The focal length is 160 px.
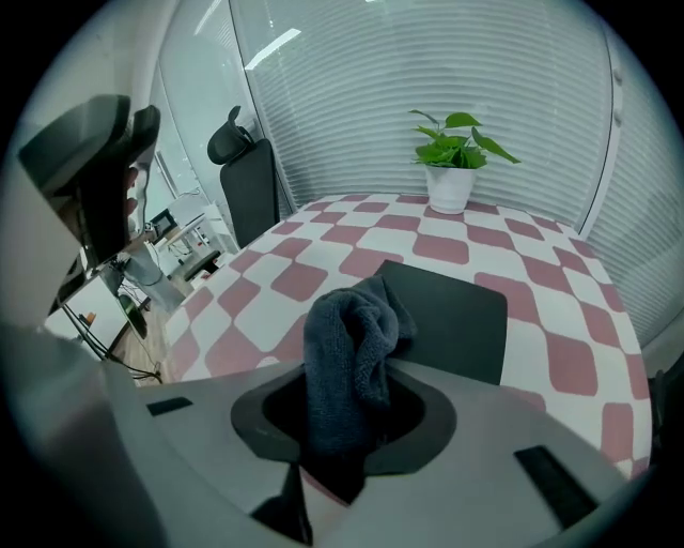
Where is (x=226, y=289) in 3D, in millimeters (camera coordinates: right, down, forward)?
(-215, 29, 257)

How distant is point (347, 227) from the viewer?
0.332 m

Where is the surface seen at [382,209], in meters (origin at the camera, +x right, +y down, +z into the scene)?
(0.095, -0.157, 0.372)

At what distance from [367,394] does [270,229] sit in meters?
0.455

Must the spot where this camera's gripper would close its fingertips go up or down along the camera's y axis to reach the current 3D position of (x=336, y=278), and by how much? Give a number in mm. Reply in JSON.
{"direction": "up", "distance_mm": 46}

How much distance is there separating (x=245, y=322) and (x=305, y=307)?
0.287 feet

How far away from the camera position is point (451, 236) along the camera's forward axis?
241 mm

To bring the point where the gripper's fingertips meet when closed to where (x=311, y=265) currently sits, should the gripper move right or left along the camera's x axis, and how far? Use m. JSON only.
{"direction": "left", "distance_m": 0.044}

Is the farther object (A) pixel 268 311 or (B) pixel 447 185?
(B) pixel 447 185

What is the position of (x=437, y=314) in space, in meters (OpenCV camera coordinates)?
(0.089, 0.038, 0.138)

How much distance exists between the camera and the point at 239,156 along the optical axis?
50.8 centimetres

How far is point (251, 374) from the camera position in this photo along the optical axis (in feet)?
0.221

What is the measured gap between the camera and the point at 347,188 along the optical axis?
54.1 centimetres

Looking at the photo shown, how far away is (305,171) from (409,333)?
0.674 meters

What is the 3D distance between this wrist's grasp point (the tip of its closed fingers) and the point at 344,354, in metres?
0.029

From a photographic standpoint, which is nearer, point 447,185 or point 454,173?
point 454,173

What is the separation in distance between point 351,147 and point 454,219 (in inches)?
15.11

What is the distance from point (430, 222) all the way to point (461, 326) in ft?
0.763

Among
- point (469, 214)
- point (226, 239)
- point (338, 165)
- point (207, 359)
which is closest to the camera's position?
point (207, 359)

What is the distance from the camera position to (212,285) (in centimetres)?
28.0

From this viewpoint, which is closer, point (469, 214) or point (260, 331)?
point (260, 331)

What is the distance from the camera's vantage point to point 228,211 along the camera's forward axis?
2.820ft

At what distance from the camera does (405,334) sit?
0.127 meters

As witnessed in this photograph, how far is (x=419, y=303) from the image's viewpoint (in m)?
0.151

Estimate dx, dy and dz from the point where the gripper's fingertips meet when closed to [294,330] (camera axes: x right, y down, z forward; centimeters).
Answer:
(-4.8, 1.1, 6.6)

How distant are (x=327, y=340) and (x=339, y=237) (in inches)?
9.79

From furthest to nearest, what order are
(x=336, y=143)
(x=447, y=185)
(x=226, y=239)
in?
(x=226, y=239), (x=336, y=143), (x=447, y=185)
